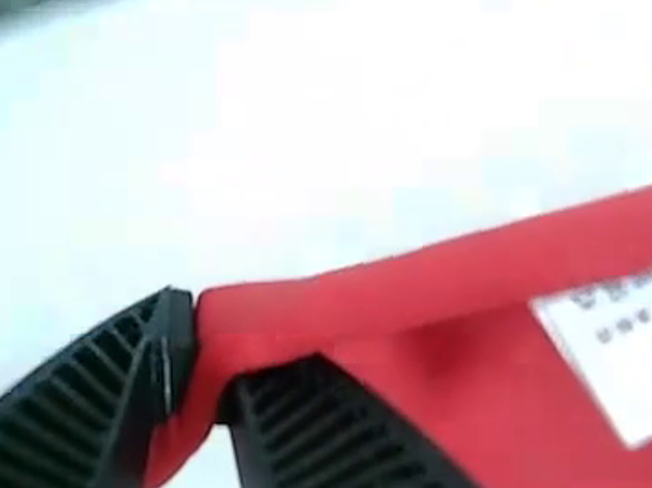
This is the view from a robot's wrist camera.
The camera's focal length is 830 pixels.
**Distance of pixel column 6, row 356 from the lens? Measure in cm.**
27 centimetres, roughly.

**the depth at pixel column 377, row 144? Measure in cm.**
I'd estimate 27 centimetres.

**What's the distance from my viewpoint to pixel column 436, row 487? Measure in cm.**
Roughly 9 centimetres from the viewpoint.

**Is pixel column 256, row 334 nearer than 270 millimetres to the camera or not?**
Yes

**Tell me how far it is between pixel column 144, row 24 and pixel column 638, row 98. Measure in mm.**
My estimate is 168 millimetres.

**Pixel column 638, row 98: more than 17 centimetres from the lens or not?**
Yes

